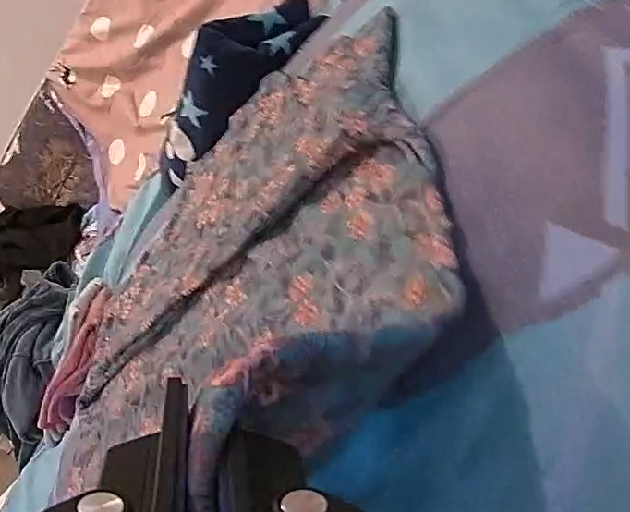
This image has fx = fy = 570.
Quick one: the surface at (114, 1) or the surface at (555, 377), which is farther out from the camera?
the surface at (114, 1)
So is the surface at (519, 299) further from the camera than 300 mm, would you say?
nope
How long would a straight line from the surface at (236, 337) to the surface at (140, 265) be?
323 mm
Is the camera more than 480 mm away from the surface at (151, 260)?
yep
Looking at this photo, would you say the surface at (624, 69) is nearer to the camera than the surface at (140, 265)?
yep
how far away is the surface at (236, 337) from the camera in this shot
353 mm
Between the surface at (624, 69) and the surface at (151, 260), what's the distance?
518 mm
